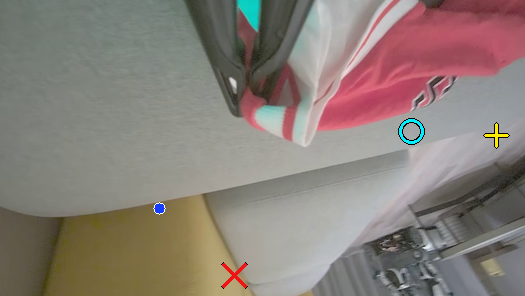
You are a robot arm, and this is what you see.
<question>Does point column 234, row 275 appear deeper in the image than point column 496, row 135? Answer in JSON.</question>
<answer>{"answer": false}</answer>
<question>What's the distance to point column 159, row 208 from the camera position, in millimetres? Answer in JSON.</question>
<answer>{"answer_mm": 540}</answer>
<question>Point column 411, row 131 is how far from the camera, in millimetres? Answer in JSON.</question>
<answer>{"answer_mm": 421}</answer>
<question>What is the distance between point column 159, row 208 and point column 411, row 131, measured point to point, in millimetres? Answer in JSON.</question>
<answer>{"answer_mm": 519}</answer>
